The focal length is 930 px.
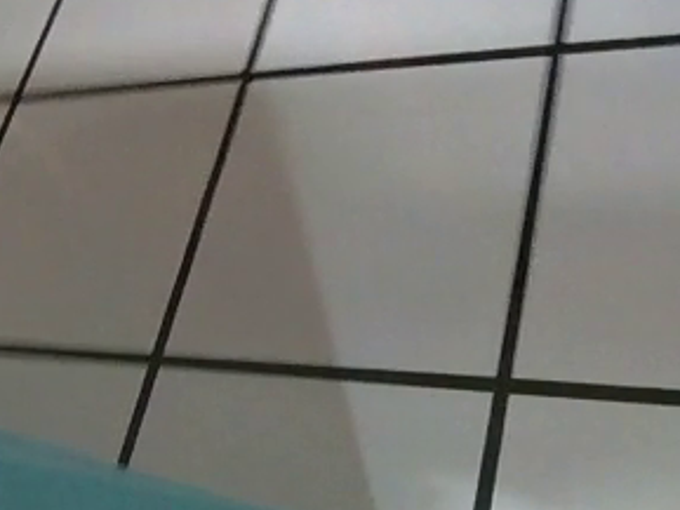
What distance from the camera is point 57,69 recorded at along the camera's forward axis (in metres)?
0.347

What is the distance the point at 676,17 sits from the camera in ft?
0.826

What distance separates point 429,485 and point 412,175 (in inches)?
3.48

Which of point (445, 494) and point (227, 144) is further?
point (227, 144)

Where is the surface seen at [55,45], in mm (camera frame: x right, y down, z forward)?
(-108, -79, 354)

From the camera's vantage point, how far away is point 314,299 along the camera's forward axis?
0.250 m

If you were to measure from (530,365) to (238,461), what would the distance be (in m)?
0.077

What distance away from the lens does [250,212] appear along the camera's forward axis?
0.275m

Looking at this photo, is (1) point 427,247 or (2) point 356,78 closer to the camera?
(1) point 427,247

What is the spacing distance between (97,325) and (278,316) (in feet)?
0.199

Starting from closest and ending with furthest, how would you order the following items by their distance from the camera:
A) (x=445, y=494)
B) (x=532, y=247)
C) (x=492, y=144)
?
(x=445, y=494) < (x=532, y=247) < (x=492, y=144)

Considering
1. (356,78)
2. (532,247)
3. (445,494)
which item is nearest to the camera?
(445,494)

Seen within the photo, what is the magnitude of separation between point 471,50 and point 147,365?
0.426 ft

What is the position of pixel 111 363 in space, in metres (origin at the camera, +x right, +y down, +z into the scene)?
(-0.066, 0.031, 0.266)

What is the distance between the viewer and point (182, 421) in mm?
247

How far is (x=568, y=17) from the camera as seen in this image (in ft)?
0.872

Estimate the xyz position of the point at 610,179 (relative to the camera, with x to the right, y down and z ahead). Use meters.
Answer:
(0.067, -0.019, 0.235)

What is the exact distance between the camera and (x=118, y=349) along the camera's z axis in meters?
0.268

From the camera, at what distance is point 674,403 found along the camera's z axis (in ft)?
0.660

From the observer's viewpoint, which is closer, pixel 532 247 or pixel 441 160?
pixel 532 247

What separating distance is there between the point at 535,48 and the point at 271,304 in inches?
4.05

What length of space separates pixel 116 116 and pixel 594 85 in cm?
16.0

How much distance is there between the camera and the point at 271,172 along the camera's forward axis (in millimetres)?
279
